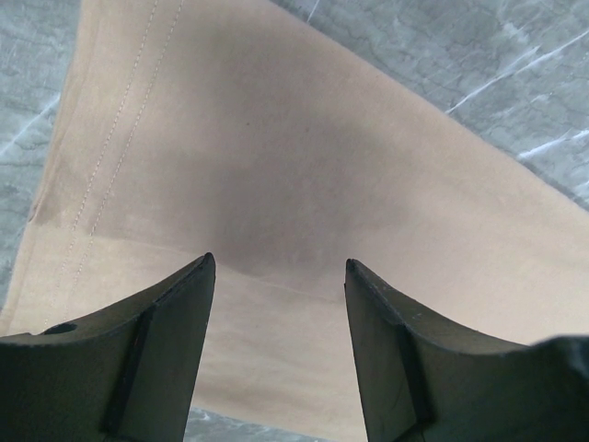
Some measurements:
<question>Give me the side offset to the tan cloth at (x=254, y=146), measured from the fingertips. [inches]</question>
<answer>Left by 0.4 inches</answer>
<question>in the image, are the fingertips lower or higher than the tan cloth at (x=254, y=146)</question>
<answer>Lower</answer>
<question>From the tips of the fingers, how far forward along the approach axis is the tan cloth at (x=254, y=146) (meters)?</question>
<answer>Roughly 0.043 meters</answer>
